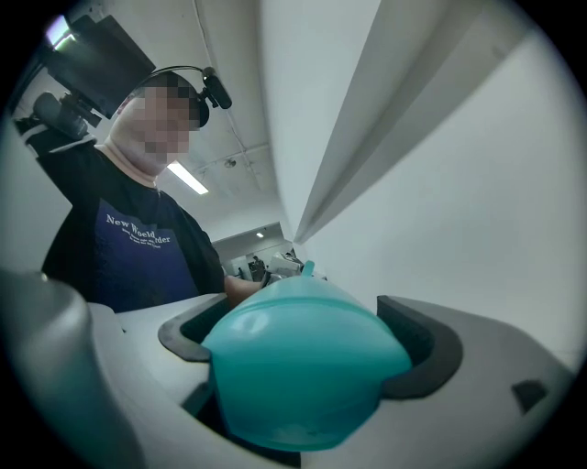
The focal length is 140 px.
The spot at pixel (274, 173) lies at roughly 8.5 feet from the camera.
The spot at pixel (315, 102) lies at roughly 1.2 feet from the camera.
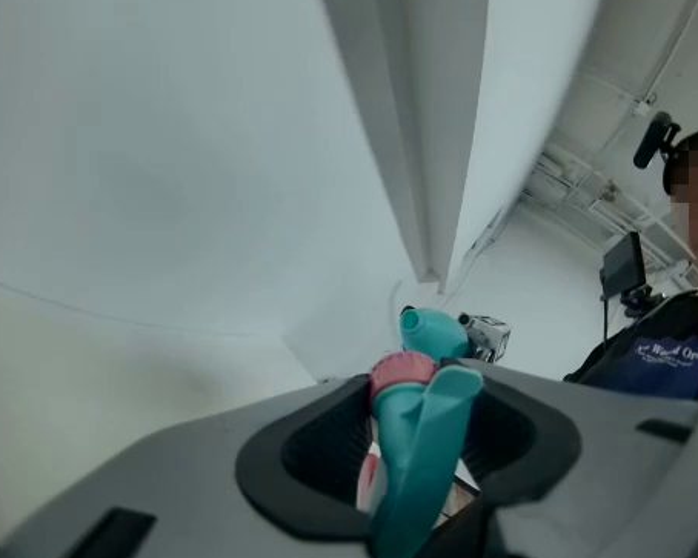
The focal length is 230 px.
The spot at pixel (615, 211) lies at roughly 4.0 feet from the camera.
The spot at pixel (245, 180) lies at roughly 1.1 feet from the camera.
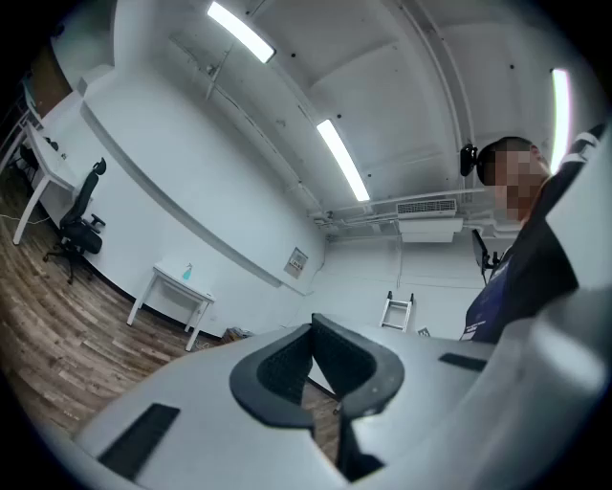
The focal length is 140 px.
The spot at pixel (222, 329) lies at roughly 6.3 feet from the camera.
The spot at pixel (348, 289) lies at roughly 8.6 feet from the camera.
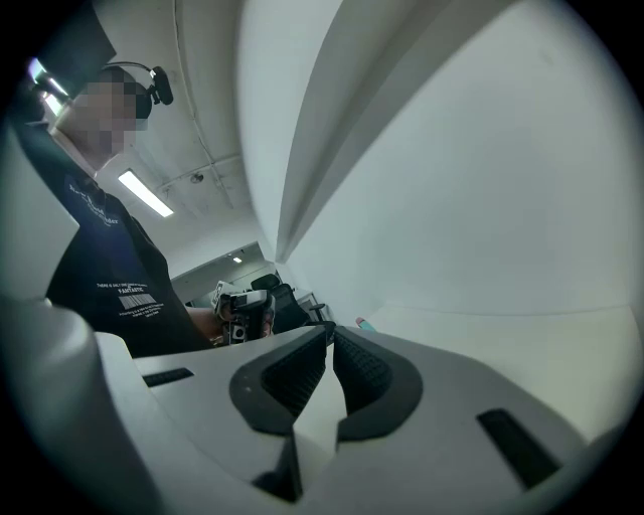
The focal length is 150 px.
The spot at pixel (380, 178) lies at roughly 1.3 feet from the camera.
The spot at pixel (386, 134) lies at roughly 1.0 feet from the camera.
